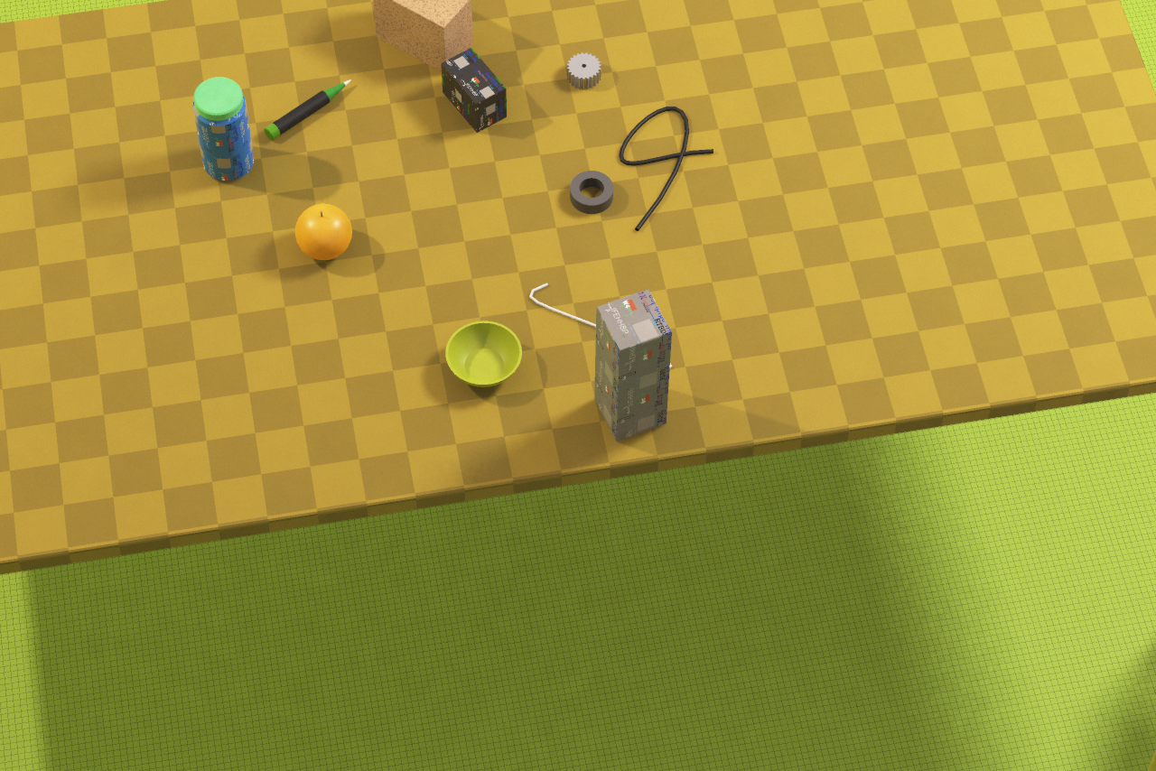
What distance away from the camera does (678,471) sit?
4.268 m

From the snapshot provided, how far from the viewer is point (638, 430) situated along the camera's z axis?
11.261 ft

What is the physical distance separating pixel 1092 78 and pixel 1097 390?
497 mm

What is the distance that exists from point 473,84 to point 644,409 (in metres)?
0.540

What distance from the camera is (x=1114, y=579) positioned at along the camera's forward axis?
417.2cm

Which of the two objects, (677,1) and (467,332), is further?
(677,1)

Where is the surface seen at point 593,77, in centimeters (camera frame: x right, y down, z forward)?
(2.1, -41.0, 372.0)

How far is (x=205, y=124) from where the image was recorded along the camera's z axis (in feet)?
11.630

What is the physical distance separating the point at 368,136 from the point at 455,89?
0.430ft

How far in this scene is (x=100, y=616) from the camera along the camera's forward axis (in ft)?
13.540

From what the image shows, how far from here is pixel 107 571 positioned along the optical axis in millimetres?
4168

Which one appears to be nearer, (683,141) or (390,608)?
(683,141)

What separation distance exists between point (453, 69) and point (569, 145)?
7.12 inches

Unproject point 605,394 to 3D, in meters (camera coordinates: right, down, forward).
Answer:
(0.033, 0.012, 3.403)

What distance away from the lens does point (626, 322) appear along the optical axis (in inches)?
129.32

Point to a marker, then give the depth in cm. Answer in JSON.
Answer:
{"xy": [302, 111], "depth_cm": 368.6}

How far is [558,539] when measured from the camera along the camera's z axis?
4203mm
